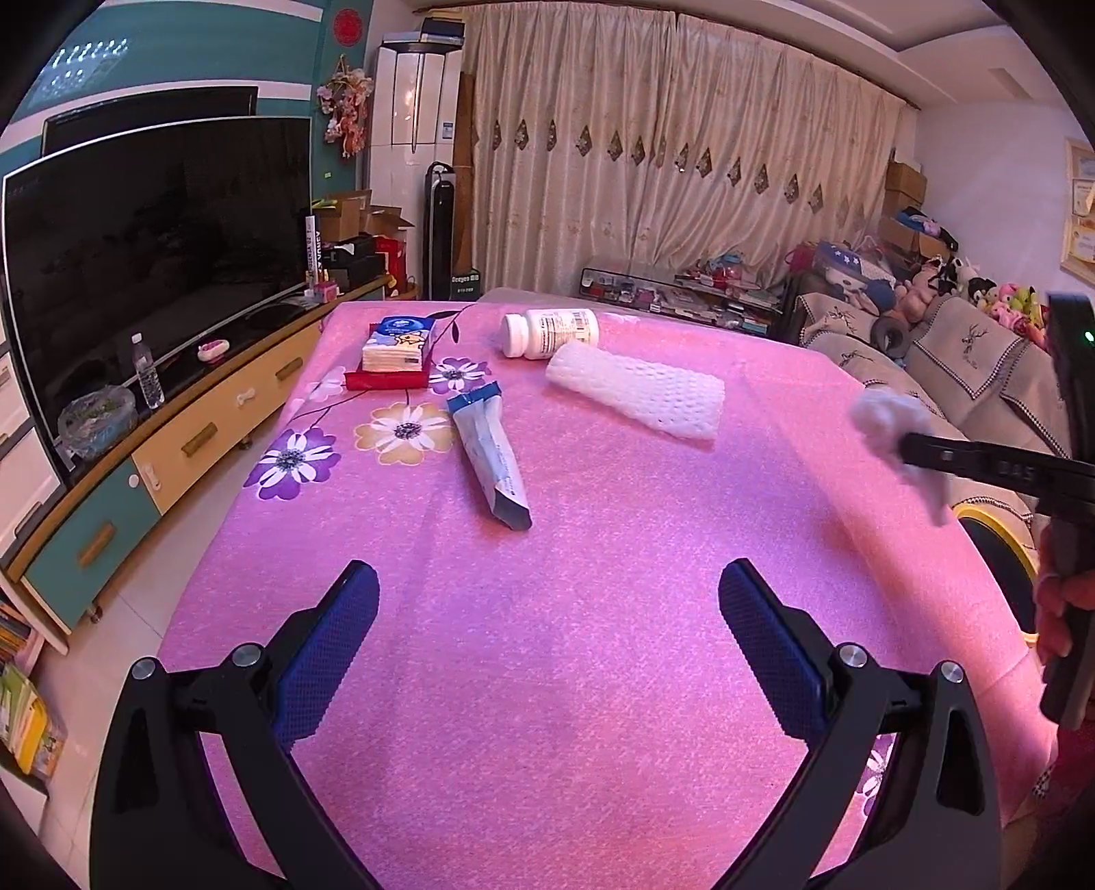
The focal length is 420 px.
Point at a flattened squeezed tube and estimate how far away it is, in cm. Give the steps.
Location: (490, 456)
Edges: (471, 466), (515, 455)
Apparent size = √((515 - 471)² + (466 - 455)²) = 45 px
Real size ≈ 2.6 cm
Distance = focal length × real size / apparent size = 420 × 2.6 / 45 = 24.3 cm
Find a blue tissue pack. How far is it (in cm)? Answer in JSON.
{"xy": [397, 346], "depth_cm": 32.4}
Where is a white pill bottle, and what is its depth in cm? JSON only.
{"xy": [551, 334], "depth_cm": 36.2}
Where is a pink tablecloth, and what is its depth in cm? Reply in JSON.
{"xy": [548, 651], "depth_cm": 16.6}
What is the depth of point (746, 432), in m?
0.32
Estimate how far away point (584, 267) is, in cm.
265.6
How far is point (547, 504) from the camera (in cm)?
23.9
